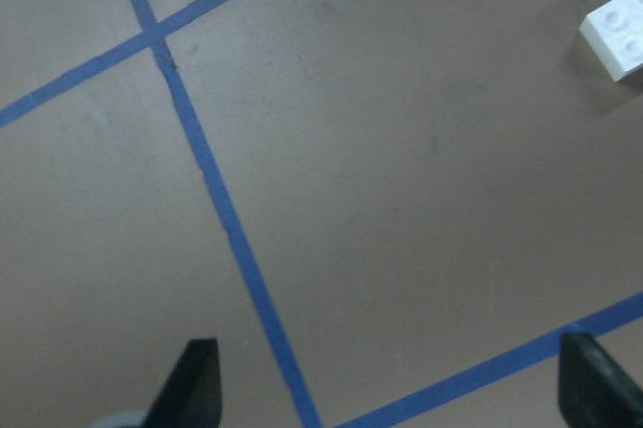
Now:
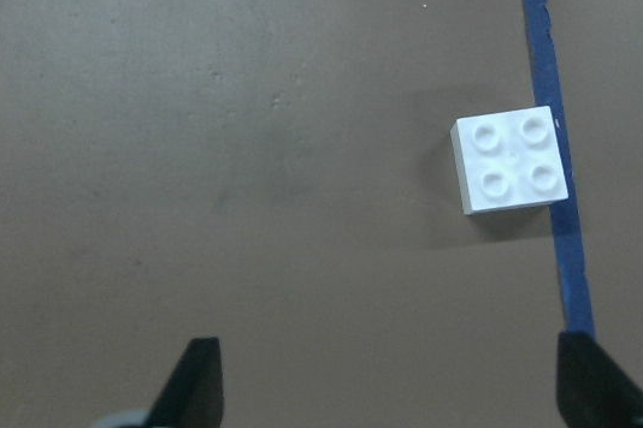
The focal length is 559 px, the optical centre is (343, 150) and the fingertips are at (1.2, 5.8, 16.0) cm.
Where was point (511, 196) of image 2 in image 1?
out of view
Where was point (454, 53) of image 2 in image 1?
out of view
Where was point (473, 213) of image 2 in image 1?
[623, 76]
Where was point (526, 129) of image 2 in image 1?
[640, 0]
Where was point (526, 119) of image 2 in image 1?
out of view
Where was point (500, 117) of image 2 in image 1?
[616, 1]
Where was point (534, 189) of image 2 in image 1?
out of view
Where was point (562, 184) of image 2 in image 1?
out of view
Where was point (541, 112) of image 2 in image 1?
out of view
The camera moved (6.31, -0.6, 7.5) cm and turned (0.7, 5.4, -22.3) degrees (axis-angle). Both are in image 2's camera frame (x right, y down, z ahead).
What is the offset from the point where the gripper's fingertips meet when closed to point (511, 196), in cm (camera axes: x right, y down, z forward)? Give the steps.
Match in image 1: out of view, so can't triangulate
Depth ≈ 18.5 cm
Right of the camera = (x − centre x) × depth ÷ focal length = (511 − 343) × 18.5 ÷ 559 = 5.6 cm
Down from the camera = (y − centre y) × depth ÷ focal length = (196 − 150) × 18.5 ÷ 559 = 1.5 cm
Offset = (right, down, depth) − fingertips = (5.6, 1.5, 18.5) − (1.2, 5.8, 16.0) = (4.4, -4.3, 2.5) cm
Would the fingertips close on that exact spot? no
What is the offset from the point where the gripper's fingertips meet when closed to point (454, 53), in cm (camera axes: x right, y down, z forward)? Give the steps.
Match in image 1: out of view, so can't triangulate
Depth ≈ 21.6 cm
Right of the camera = (x − centre x) × depth ÷ focal length = (454 − 343) × 21.6 ÷ 559 = 4.3 cm
Down from the camera = (y − centre y) × depth ÷ focal length = (53 − 150) × 21.6 ÷ 559 = -3.7 cm
Offset = (right, down, depth) − fingertips = (4.3, -3.7, 21.6) − (1.2, 5.8, 16.0) = (3.1, -9.5, 5.6) cm
Would the fingertips close on that exact spot? no
